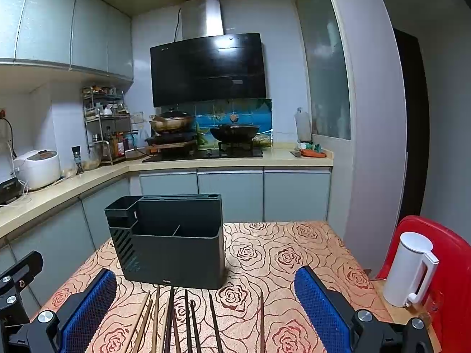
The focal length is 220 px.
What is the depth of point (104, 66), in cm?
120.6
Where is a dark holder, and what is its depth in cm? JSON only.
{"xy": [171, 239], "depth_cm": 36.7}
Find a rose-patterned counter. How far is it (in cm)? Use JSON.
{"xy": [297, 260], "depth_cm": 44.6}
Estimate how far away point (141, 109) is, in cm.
168.2
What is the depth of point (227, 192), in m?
1.220
